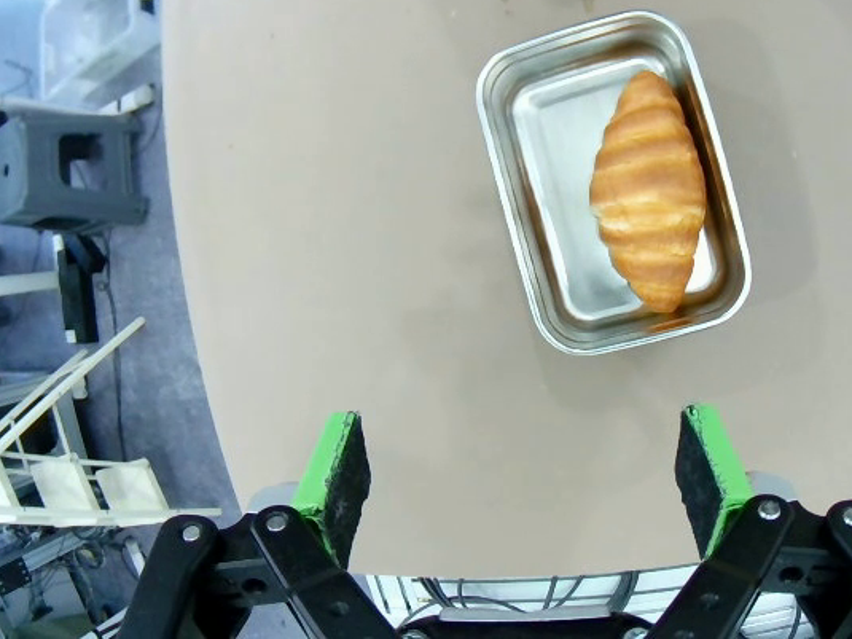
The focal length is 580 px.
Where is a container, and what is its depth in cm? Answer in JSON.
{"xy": [547, 93], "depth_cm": 37.1}
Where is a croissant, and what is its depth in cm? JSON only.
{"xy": [647, 193], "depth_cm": 32.1}
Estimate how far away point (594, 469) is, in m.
0.389
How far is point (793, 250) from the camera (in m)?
0.347
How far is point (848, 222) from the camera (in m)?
0.336
